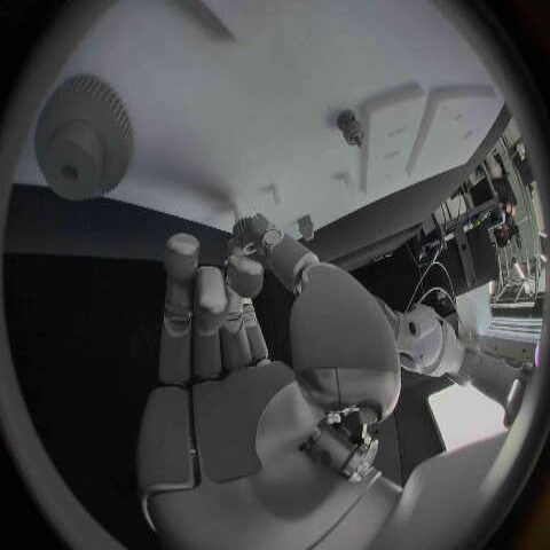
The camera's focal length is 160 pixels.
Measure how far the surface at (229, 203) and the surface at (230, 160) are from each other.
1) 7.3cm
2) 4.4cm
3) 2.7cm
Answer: 2)
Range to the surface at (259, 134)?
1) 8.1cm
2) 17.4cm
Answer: 1)
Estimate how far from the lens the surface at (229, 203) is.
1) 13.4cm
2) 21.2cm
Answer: 1)
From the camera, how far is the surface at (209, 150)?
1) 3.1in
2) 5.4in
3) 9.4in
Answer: 1)
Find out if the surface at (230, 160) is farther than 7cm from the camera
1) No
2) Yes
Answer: 2)
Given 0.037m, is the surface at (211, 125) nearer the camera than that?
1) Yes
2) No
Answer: 2)
